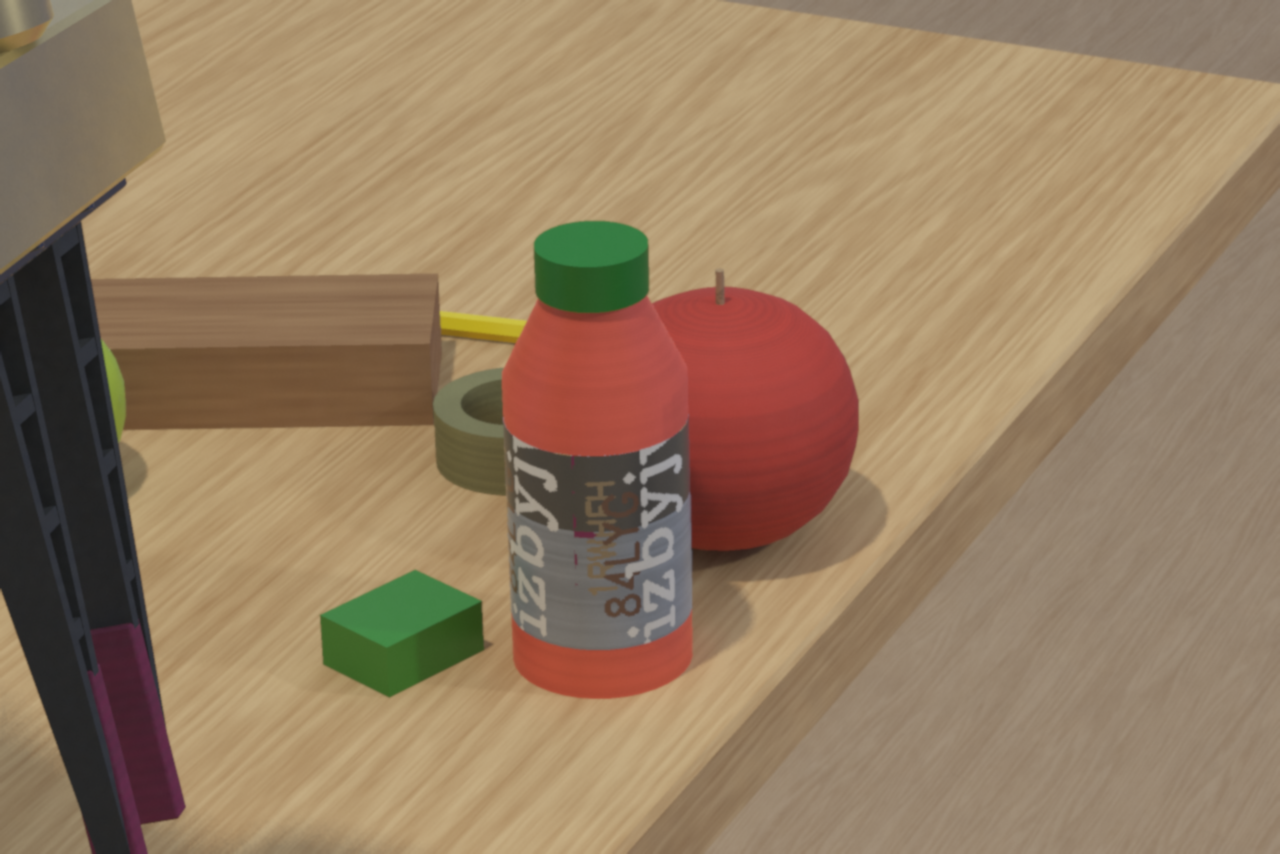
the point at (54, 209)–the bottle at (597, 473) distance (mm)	335
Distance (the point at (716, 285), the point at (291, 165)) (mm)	323
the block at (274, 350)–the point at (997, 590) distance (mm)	1774
